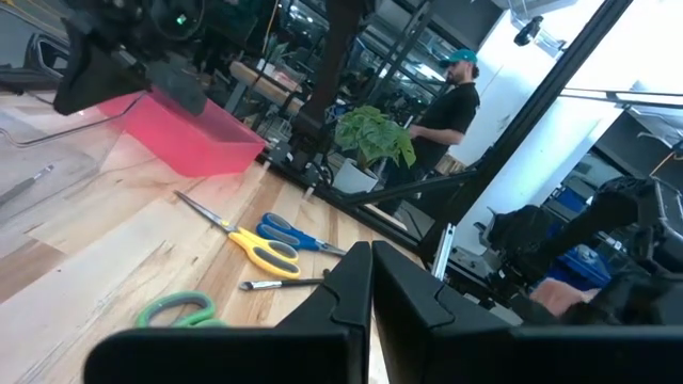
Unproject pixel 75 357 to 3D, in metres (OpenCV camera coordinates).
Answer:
(-0.176, 0.107, 0.223)

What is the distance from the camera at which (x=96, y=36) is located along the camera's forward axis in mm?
301

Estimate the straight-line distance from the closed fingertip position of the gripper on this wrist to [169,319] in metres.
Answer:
0.252

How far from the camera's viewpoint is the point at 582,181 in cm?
393.5

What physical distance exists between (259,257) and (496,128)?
3.885 meters

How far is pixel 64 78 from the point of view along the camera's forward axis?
0.997ft

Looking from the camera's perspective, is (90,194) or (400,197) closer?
(90,194)

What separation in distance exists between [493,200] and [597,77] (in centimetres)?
149.6

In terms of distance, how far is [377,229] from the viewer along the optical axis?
796 mm

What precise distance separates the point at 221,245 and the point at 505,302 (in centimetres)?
74.8

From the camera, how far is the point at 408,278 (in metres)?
0.077

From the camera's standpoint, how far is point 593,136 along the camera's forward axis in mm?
3445

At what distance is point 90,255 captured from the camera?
0.973ft

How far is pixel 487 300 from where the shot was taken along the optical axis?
859 millimetres

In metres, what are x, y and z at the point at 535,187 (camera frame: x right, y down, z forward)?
(1.992, -0.077, 3.585)

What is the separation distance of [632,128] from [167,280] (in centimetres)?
496.1

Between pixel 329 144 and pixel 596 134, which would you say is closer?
pixel 329 144

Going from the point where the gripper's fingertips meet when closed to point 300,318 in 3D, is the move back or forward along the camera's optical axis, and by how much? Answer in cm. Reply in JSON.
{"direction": "back", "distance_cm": 5.0}

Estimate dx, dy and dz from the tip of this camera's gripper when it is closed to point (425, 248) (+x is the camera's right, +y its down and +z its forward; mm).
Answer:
(180, 107, 704)

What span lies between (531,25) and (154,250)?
4308 mm

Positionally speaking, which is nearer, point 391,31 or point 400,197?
point 400,197

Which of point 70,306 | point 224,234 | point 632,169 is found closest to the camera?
point 70,306

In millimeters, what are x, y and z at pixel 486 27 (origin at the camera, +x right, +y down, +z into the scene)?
(1683, -1988, 4069)

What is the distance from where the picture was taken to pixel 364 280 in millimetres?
77

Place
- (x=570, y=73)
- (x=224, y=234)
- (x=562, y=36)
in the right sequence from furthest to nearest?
1. (x=562, y=36)
2. (x=570, y=73)
3. (x=224, y=234)

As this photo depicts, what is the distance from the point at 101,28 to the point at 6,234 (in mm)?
188

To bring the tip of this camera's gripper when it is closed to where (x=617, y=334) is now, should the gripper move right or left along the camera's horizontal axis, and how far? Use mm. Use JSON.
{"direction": "right", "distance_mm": 18}
